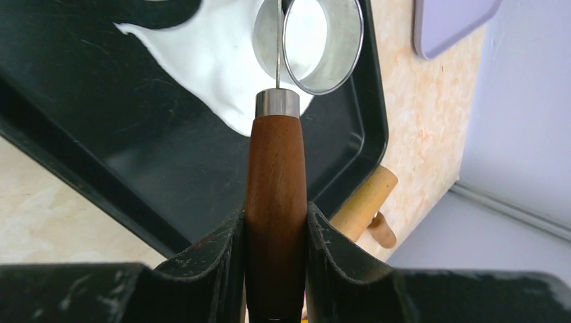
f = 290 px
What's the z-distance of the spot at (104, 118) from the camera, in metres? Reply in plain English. From the lens, the spot at (104, 118) is about 0.164 metres away.
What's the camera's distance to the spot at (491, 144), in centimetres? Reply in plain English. From where the picture was taken, the spot at (491, 144) is about 57.0 centimetres away.
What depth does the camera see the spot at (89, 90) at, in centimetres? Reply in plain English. The distance between the lens and the spot at (89, 90) is 15.4 centimetres.
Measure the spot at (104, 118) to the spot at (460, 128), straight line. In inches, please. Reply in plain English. Measured point to point, the spot at (104, 118) and the spot at (460, 128) are 22.6 inches apart.
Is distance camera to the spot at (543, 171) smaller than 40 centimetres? No
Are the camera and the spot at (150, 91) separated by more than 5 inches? Yes
